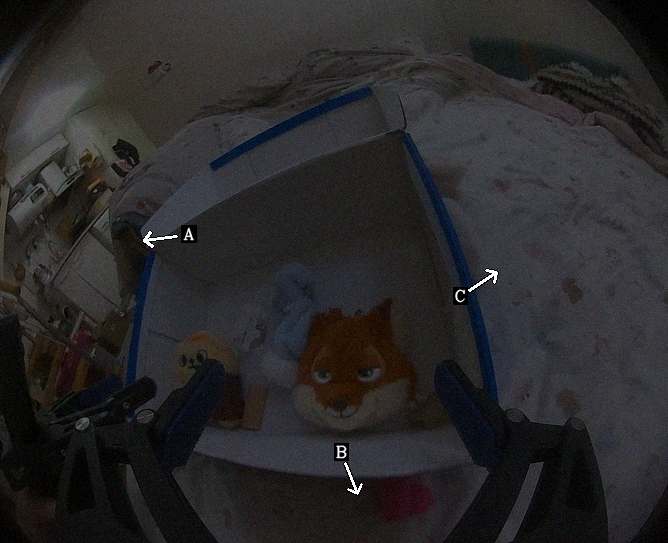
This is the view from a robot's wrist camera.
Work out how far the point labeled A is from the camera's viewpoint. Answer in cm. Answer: 27.9
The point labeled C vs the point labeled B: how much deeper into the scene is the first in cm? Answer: 6.1
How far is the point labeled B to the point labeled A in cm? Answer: 38.8
